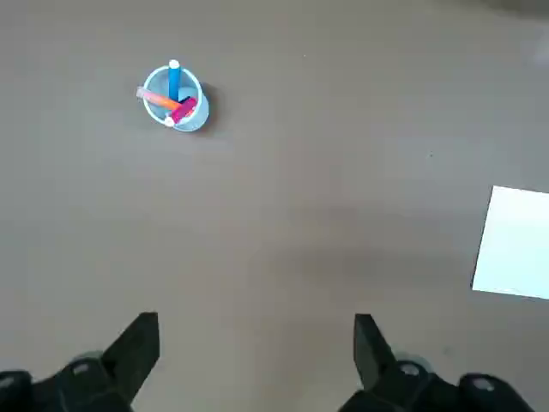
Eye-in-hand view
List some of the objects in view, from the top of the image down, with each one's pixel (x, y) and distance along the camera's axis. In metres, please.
- blue marker: [174, 65]; 0.467 m
- light blue cup: [158, 82]; 0.520 m
- orange marker: [155, 99]; 0.492 m
- pink marker: [188, 106]; 0.527 m
- white paper sheet: [513, 257]; 0.655 m

